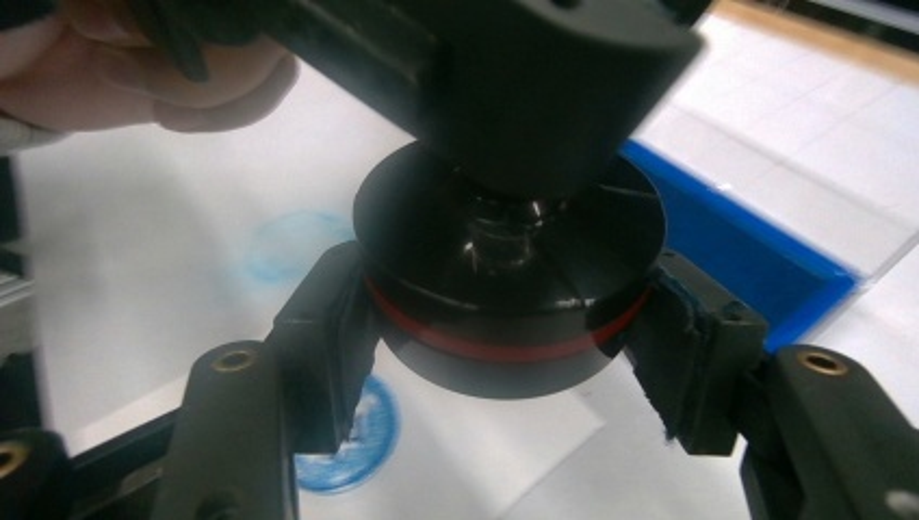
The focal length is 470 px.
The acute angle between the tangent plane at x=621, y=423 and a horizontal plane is 0 deg.
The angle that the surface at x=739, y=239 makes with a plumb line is 87 deg.
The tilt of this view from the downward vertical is 41 deg.
